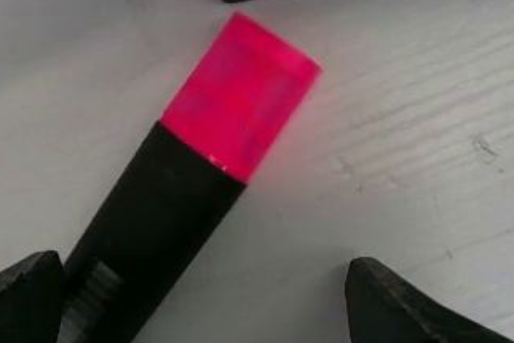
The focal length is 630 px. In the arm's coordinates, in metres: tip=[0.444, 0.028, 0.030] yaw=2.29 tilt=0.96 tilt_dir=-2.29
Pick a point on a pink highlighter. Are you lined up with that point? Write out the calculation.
Pink highlighter: pixel (176, 212)
Spot straight below the gripper: (213, 269)
Gap right in the picture ≈ -0.005 m
Gap up in the picture ≈ 0.014 m
Picture right, in the arm's axes = (cos(yaw), sin(yaw)) = (cos(2.29), sin(2.29)) = (-0.659, 0.752)
Picture up, in the arm's axes = (-sin(yaw), cos(yaw)) = (-0.752, -0.659)
Move = gap right · picture right + gap up · picture up = -0.005 · (-0.659, 0.752) + 0.014 · (-0.752, -0.659) = (-0.007, -0.013) m
New position = tip + move = (0.444, 0.028) + (-0.007, -0.013) = (0.437, 0.015) m
Distance to move = √((-0.007)² + (-0.013)²) = 0.015 m
Lined up (within 0.02 m)? 0.015 < 0.02, so yes
